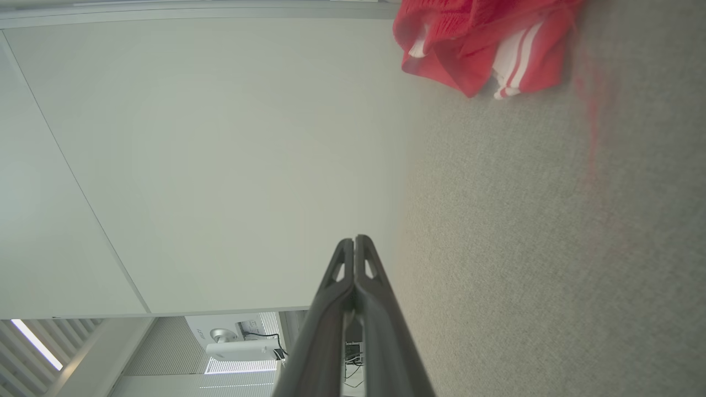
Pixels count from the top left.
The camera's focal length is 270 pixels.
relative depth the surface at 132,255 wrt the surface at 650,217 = 742mm
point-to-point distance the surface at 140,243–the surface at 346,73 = 815mm
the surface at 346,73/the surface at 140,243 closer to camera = the surface at 346,73
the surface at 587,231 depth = 140mm
